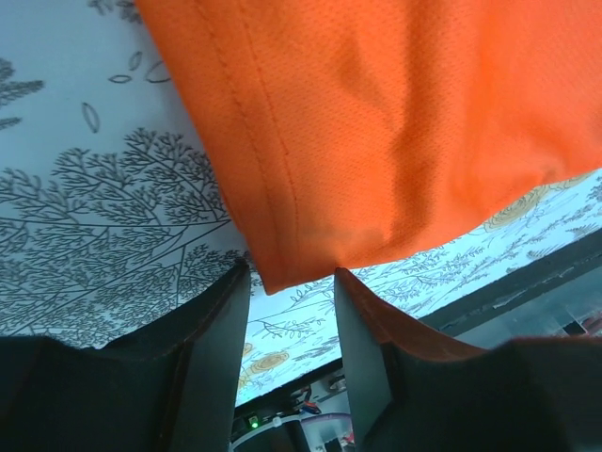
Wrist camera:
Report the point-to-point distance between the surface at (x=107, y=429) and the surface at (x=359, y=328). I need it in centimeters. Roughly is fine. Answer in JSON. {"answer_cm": 6}
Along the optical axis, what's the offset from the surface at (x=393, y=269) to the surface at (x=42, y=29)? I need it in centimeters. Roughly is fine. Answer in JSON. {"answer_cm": -14}
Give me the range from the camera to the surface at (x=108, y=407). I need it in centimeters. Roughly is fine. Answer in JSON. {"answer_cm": 4}
